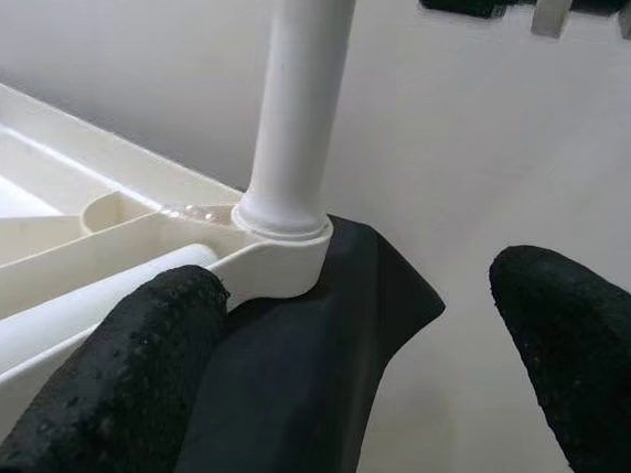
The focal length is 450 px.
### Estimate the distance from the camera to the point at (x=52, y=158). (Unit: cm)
31.4cm

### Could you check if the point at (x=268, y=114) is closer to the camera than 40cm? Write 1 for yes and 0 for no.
1

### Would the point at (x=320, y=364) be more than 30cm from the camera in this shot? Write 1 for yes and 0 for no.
0

